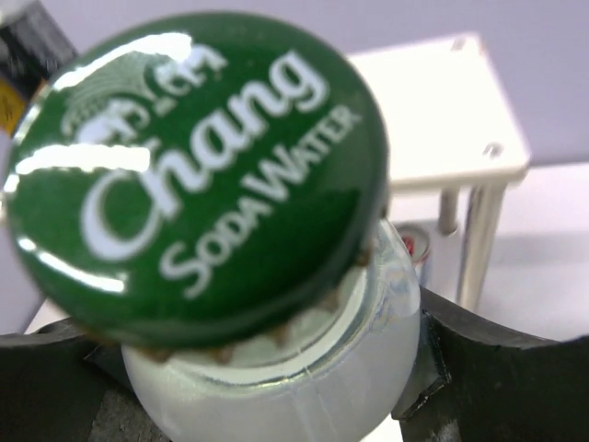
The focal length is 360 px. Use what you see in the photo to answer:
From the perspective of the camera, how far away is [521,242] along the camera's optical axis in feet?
1.882

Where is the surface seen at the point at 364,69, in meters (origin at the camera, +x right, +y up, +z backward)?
(0.063, 0.151, -0.363)

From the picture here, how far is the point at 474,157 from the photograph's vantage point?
24.6cm

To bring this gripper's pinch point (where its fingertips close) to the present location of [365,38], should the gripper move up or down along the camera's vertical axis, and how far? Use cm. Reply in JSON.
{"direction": "up", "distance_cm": 29.2}

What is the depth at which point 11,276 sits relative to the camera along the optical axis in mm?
716

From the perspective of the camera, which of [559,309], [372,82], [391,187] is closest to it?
[391,187]

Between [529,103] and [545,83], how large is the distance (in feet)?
0.121

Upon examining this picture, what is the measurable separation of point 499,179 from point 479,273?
0.445 feet

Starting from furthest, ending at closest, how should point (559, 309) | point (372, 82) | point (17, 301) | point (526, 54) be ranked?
1. point (17, 301)
2. point (526, 54)
3. point (559, 309)
4. point (372, 82)

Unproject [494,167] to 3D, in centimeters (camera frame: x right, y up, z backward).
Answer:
(12.7, 3.4, -23.7)

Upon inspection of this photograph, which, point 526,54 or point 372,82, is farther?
point 526,54

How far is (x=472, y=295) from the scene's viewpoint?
0.373 meters

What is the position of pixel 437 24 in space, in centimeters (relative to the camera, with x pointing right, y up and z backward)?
(19.5, 28.1, -51.7)

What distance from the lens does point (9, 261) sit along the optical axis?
718mm

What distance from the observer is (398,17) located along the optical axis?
517 mm

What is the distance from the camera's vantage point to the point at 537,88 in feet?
1.862

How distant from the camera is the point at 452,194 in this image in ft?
1.588

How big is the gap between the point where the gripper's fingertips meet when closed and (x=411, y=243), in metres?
0.270

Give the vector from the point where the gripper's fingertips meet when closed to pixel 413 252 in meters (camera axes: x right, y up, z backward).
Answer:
(0.124, -0.017, -0.234)

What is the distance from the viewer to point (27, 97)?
0.268m

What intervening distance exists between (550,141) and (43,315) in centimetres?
103.9

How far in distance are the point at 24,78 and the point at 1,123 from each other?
0.037m

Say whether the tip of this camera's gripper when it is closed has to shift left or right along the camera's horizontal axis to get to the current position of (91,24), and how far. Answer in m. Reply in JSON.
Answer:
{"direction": "left", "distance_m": 0.335}

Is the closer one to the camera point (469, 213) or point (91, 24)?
point (469, 213)

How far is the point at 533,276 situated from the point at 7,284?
946 millimetres

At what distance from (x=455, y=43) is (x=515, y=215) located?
371 mm

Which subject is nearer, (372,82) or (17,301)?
(372,82)
